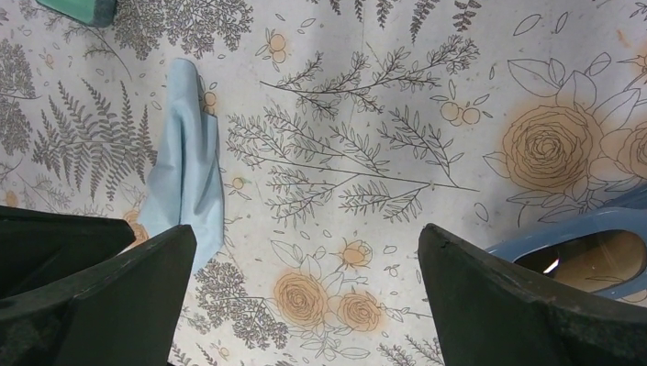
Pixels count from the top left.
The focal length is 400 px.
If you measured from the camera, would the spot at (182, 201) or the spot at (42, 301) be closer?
the spot at (42, 301)

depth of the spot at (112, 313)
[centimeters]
8.7 cm.

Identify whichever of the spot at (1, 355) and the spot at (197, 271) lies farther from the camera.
The spot at (197, 271) is the more distant one.

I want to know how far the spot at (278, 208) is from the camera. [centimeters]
It's roughly 25.7 cm from the lens.

